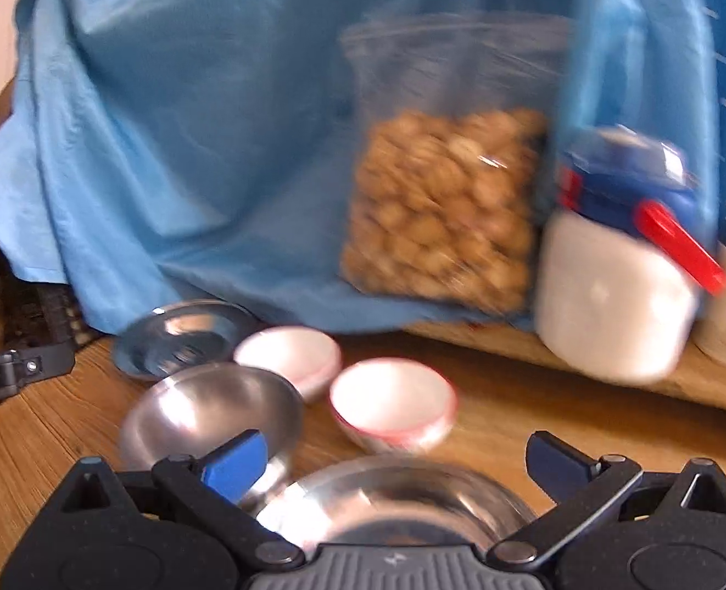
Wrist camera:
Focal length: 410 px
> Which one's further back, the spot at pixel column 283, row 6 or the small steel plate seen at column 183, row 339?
small steel plate seen at column 183, row 339
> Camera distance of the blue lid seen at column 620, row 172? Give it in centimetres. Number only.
19.7
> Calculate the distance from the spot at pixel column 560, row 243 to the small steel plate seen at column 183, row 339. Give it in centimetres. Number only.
37.8
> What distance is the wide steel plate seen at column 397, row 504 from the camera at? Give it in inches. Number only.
7.9
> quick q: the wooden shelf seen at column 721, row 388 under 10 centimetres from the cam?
No.
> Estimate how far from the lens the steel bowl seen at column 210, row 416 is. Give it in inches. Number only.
10.3
